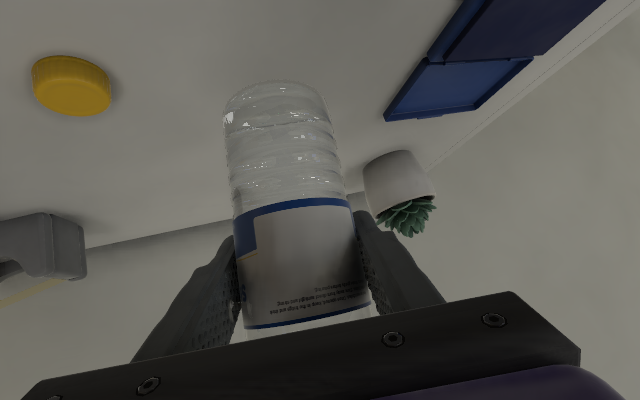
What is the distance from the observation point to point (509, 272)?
0.56m

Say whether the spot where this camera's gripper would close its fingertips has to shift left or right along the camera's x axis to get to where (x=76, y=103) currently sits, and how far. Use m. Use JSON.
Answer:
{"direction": "left", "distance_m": 0.112}

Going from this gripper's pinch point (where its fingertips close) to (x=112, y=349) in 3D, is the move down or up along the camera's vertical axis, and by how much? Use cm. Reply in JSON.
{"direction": "down", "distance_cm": 15.4}

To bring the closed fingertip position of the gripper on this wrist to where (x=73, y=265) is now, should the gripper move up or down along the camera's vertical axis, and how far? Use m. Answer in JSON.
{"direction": "down", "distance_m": 0.036}

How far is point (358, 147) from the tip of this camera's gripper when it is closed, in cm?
19.3

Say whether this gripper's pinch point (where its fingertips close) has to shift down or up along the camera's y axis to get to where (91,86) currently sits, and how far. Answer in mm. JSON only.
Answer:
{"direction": "up", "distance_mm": 79}

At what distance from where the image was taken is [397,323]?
6.9 cm

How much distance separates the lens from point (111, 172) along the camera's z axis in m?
0.25

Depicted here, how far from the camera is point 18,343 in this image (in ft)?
1.18

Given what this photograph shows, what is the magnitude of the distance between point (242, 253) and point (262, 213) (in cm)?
2.1

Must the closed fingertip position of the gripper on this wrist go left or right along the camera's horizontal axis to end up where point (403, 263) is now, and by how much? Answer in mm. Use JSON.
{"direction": "right", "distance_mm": 41}

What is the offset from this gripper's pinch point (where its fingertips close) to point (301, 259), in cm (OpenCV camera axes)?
(0.4, 0.0, -5.4)

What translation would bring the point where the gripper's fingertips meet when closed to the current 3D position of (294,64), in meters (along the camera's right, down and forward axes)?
(-0.005, -0.109, 0.015)

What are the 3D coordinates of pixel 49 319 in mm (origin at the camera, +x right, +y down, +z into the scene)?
(-318, 141, 374)

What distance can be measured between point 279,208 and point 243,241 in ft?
0.08

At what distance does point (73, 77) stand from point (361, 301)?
0.17m

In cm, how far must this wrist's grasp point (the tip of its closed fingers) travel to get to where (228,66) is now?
11.0

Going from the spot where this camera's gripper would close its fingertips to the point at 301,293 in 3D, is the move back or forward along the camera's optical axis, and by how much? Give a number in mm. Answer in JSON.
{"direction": "back", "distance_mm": 58}

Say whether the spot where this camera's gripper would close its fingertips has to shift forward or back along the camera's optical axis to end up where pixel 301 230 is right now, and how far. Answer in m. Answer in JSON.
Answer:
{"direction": "back", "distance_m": 0.051}

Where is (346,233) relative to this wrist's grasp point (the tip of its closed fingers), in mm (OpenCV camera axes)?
(23, -9, -40)
